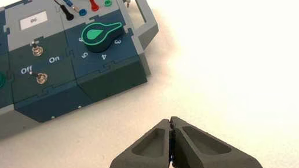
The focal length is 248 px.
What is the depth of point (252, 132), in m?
0.37
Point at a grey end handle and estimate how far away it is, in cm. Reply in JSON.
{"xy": [145, 16], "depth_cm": 39.5}
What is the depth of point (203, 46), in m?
0.45
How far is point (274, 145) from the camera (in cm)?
36.1
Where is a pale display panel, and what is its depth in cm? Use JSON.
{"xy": [33, 20], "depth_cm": 42.7}
